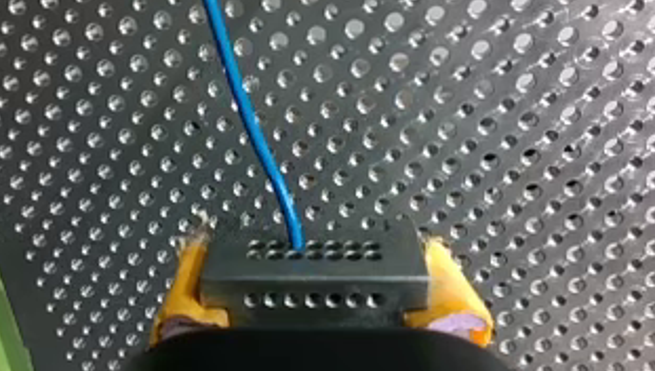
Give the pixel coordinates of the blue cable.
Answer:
[245, 116]

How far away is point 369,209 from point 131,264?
157mm

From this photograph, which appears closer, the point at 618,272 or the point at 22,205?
the point at 618,272

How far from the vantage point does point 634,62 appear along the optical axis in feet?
1.02

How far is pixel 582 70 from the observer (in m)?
0.32

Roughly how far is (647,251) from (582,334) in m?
0.06

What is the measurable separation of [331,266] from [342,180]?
0.795 feet

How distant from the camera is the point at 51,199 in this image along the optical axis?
0.39 metres

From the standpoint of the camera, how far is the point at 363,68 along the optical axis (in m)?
0.33

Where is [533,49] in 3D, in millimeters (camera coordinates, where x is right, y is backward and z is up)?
(101, -315, 67)

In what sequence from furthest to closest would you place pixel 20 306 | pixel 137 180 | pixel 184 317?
pixel 20 306
pixel 137 180
pixel 184 317

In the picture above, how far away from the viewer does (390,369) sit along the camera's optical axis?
78 mm

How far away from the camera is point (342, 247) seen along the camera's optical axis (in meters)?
0.12

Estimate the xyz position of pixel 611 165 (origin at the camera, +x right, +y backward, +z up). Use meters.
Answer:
(0.146, -0.334, 0.010)

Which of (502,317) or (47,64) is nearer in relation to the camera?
(47,64)

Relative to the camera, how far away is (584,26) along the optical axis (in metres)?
0.31

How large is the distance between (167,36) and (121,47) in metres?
0.03

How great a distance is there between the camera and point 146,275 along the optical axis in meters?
0.40

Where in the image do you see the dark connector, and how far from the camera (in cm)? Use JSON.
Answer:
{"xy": [314, 262], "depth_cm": 11.9}
